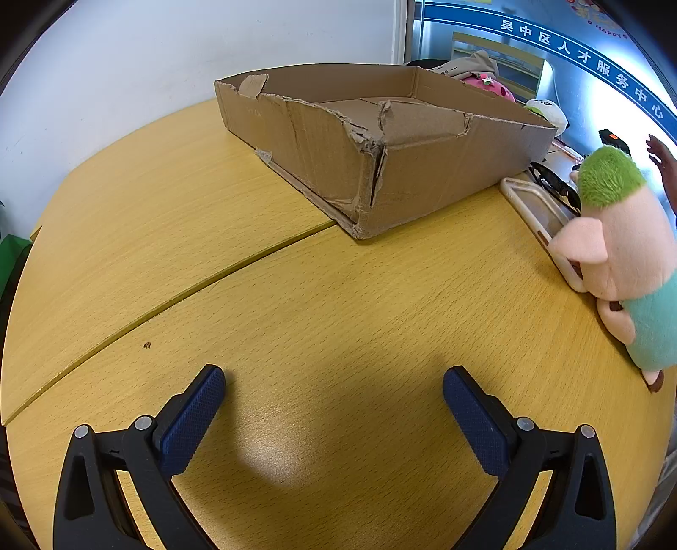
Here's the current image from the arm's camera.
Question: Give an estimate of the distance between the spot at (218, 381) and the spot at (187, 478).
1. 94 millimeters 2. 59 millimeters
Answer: 2

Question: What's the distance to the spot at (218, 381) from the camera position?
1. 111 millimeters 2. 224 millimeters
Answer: 1

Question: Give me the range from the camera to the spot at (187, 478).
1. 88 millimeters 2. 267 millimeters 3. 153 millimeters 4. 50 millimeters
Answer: 1

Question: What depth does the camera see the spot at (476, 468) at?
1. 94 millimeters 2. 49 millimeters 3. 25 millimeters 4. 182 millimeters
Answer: 1

